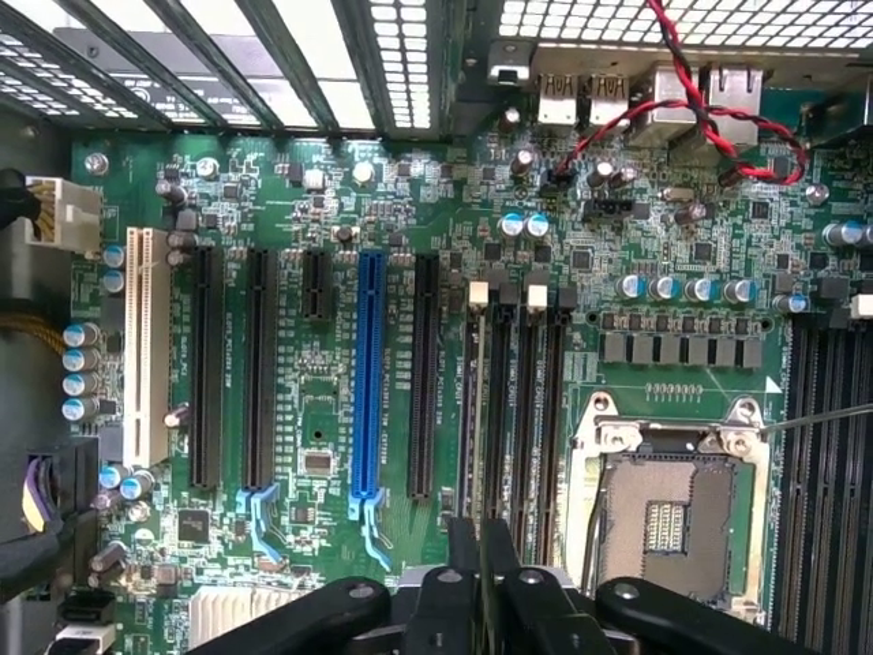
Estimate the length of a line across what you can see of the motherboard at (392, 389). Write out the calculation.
Real size ≈ 27.1 cm
Edge pixels: (71, 394), (790, 383)
Size in the image = sqrt((790 - 71)^2 + (394 - 383)^2) = 719 px
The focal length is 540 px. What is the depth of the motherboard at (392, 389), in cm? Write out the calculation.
Distance from the camera = focal length * real size / size in the image = 540 * 27.1 / 719 = 20.4 cm
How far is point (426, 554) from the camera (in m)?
0.208
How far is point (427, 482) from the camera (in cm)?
20.3
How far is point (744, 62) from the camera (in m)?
0.167
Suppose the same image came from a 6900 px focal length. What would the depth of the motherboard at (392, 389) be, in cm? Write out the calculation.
Distance from the camera = focal length * real size / size in the image = 6900 * 27.1 / 719 = 260.1 cm
